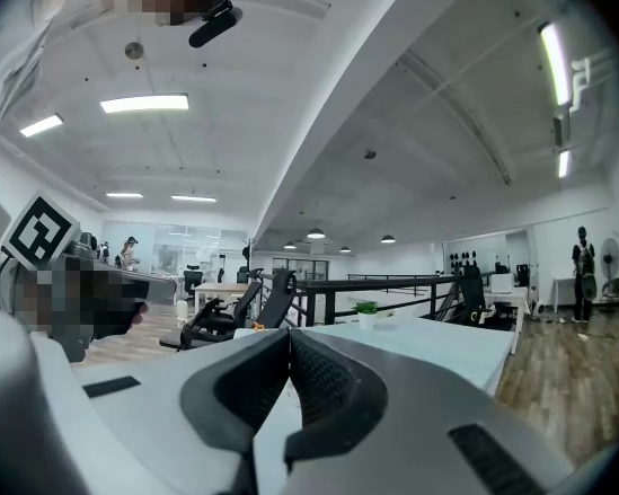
| nearest pick (the point at (187, 281), the point at (308, 265)) | point at (187, 281) |
| the point at (299, 239) z distance from camera (m) | 6.15 |
| the point at (337, 206) camera distance (m) | 5.54 |
| the point at (165, 202) depth (m) | 4.12 |
